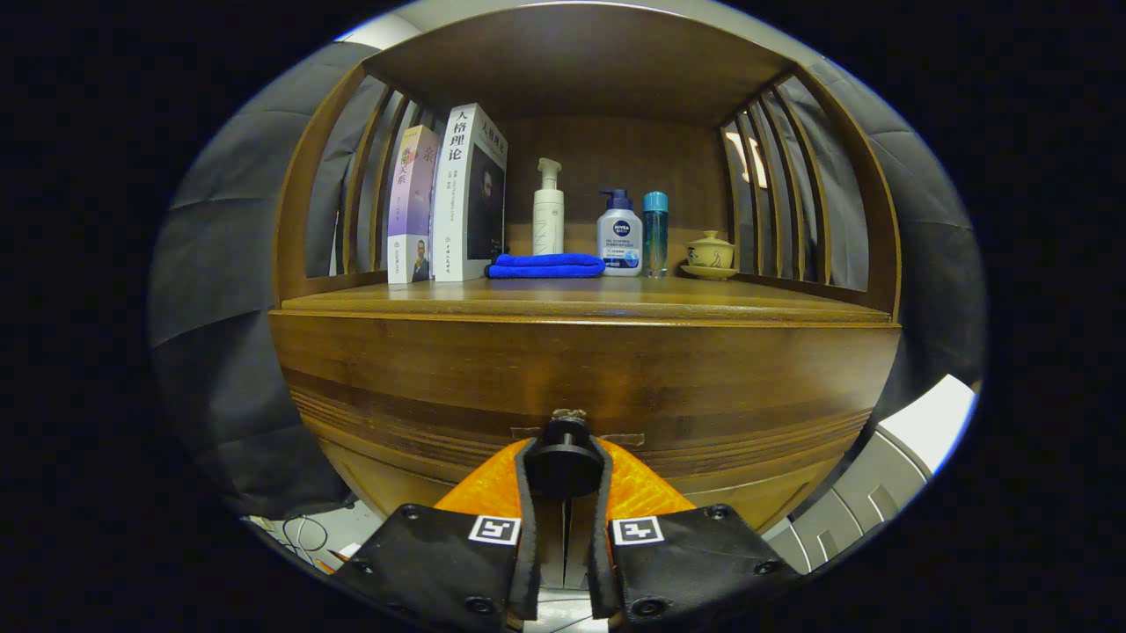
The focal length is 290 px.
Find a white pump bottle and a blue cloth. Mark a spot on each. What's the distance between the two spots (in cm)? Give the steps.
White pump bottle: at (549, 196), depth ≈ 36.0 cm
Blue cloth: at (568, 265), depth ≈ 33.0 cm
Offset across the image ≈ 12.7 cm
Depth offset = 36.0 − 33.0 = 3.0 cm
Straight-line distance = √(offset across the image² + depth offset²) = √(12.7² + 3.0²) = 13.0 cm
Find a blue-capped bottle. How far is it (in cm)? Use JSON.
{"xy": [619, 231], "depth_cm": 35.9}
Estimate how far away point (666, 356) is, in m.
0.142
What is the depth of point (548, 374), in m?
0.149
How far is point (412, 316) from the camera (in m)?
0.149
